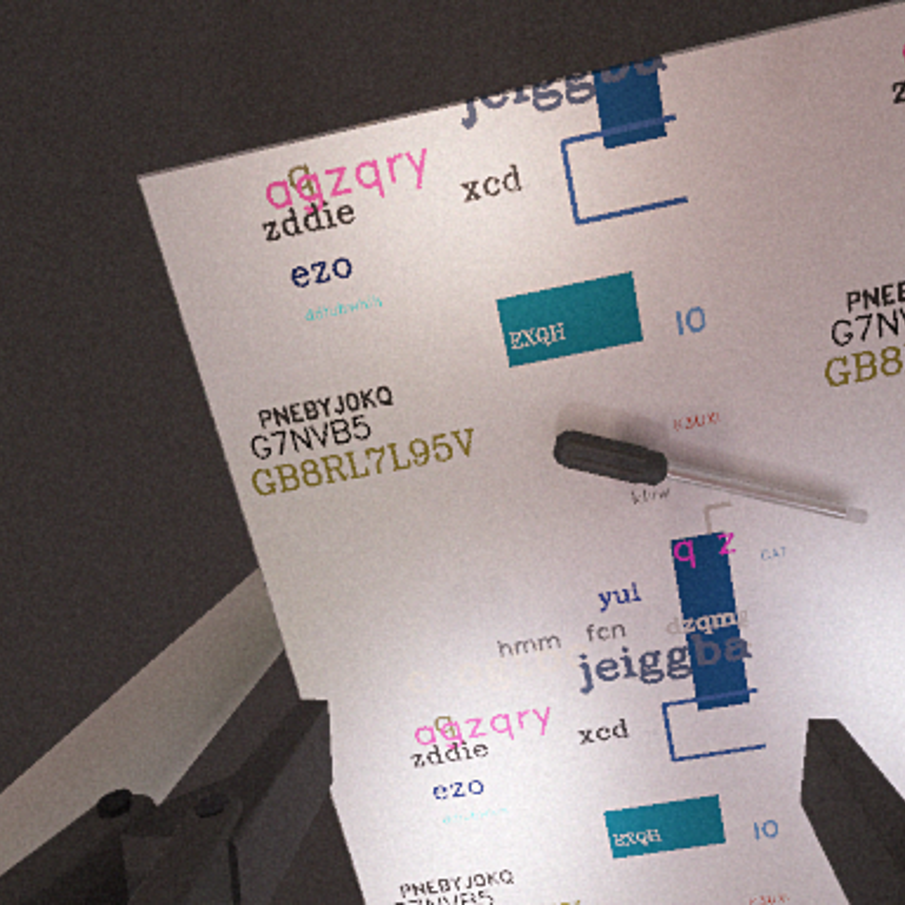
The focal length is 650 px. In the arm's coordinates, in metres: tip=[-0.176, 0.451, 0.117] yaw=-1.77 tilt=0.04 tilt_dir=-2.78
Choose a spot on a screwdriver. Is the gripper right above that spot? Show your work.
Screwdriver: at (656, 467)
Going straight down, the gripper lands at: (560, 514)
Offset right in the picture: about 0.037 m
Offset up in the picture: about 0.025 m
Picture right, in the arm's axes = (cos(yaw), sin(yaw)) = (cos(-1.77), sin(-1.77)) = (-0.198, -0.980)
Picture up, in the arm's axes = (-sin(yaw), cos(yaw)) = (0.980, -0.198)
Move = offset right * picture right + offset up * picture up = 0.037 * (-0.198, -0.980) + 0.025 * (0.980, -0.198) = (0.017, -0.041) m
Goal = tip + move = (-0.176, 0.451) + (0.017, -0.041) = (-0.159, 0.410) m
Distance to move = sqrt(0.017^2 + (-0.041)^2) = 0.044 m
Lined up (within 0.02 m)? 0.044 >= 0.02, so no
